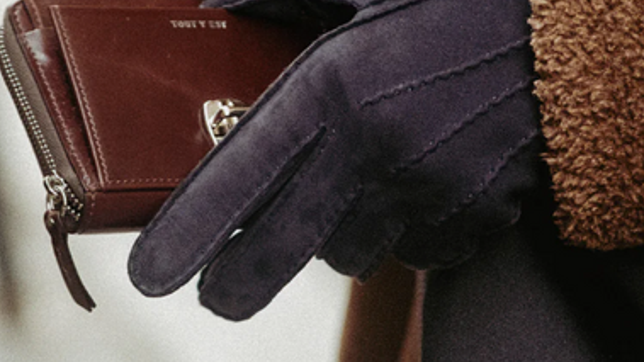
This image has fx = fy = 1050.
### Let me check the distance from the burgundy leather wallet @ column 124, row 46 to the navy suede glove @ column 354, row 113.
10 cm

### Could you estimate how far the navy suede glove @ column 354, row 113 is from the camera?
38 cm

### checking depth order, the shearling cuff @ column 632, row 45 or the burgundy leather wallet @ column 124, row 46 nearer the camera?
the shearling cuff

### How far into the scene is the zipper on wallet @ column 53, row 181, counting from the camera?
41 cm

